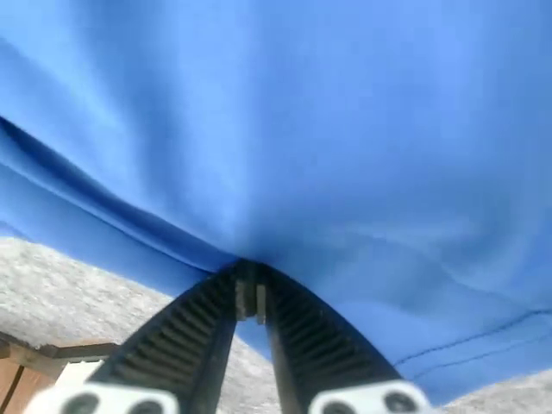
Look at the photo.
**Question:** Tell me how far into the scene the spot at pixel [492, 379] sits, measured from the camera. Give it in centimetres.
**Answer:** 13.4cm.

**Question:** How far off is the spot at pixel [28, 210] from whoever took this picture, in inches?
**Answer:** 4.8in.

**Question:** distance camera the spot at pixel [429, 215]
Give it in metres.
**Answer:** 0.096m.

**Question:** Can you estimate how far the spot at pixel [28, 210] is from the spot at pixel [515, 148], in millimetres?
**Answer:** 134mm.

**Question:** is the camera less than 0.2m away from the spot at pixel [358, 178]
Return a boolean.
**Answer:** True

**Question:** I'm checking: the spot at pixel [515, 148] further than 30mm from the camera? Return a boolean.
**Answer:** True

